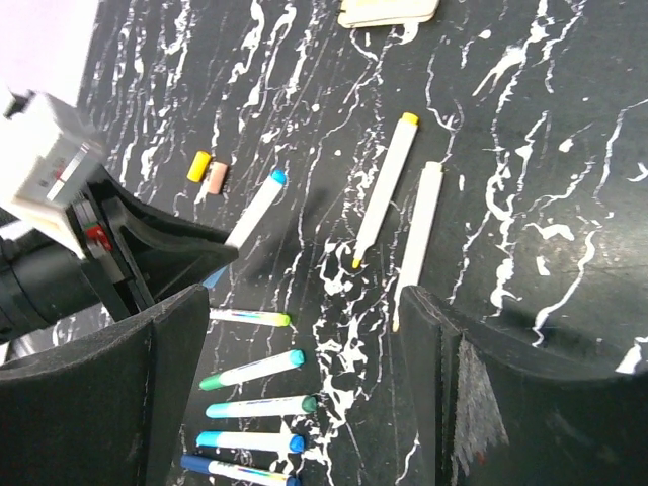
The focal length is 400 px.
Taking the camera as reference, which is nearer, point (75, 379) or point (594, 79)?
point (75, 379)

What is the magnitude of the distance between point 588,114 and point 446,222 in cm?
9.5

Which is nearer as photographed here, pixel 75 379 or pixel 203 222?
pixel 75 379

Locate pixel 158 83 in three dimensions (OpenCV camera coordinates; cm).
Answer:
(-20.3, -19.9, 48.3)

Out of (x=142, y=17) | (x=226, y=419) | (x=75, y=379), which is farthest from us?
(x=142, y=17)

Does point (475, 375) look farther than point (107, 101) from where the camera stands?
No

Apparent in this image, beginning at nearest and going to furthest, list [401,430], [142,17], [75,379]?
[75,379] → [401,430] → [142,17]

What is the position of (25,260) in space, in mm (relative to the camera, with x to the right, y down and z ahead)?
(-174, 8, 229)

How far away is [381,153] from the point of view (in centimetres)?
28.7

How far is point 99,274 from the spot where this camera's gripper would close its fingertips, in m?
0.145

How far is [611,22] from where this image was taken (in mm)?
210

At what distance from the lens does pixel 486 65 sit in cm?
24.7

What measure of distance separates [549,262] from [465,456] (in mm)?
166

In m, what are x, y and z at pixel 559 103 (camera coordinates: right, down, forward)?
(0.132, -0.080, 0.221)

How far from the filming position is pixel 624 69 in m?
0.205

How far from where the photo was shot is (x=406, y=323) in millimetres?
136

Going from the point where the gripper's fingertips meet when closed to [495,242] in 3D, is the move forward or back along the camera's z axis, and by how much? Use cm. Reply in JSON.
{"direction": "forward", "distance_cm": 8.6}

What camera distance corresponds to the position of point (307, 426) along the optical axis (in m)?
0.305

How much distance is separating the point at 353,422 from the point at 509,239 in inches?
6.45

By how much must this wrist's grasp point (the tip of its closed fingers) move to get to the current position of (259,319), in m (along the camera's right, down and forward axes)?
(-0.046, 0.044, 0.183)

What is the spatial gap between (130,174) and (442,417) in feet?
1.670

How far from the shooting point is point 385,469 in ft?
0.866

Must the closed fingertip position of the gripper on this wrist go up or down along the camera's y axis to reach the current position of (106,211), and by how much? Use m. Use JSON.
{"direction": "up", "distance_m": 0.037}

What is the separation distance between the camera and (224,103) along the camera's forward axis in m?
0.402

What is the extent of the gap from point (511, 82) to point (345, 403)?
0.781ft

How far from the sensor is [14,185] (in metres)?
0.178

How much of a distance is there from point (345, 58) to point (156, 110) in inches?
10.85
